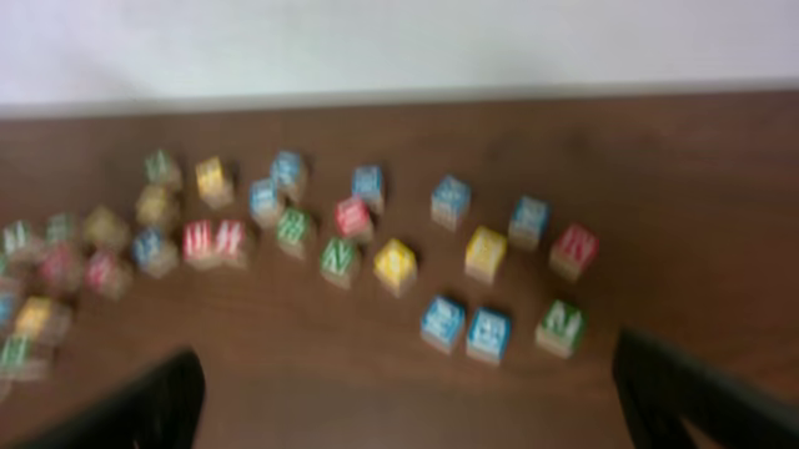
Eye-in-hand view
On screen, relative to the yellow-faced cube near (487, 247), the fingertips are lower.
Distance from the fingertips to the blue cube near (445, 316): 268 mm.
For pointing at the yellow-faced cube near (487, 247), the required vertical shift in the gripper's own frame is down.
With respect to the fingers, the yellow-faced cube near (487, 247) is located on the right.
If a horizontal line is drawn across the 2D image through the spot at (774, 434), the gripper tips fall above it.
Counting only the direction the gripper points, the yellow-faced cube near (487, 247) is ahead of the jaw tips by 264 mm.
